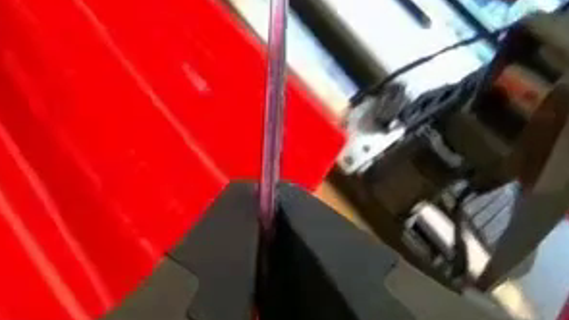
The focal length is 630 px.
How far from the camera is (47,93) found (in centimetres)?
29.3

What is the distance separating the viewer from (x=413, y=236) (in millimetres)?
581

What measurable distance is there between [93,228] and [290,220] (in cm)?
22.8

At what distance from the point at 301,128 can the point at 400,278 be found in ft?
1.041

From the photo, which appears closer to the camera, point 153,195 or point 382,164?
point 153,195

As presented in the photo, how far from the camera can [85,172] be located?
293 millimetres

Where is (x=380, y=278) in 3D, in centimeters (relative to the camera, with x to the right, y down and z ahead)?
(1.0, 1.3, 7.3)

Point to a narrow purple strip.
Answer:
(272, 118)

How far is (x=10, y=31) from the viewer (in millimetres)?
294

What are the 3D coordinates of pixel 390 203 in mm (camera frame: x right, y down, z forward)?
(89, 37, 570)

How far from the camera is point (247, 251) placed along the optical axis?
3.11 inches

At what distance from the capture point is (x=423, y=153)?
549mm

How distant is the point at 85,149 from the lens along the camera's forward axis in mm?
291

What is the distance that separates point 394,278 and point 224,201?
0.103 ft

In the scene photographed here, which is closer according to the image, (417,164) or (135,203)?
(135,203)

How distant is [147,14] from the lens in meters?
0.377

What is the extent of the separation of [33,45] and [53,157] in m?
0.056

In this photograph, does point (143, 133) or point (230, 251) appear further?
point (143, 133)
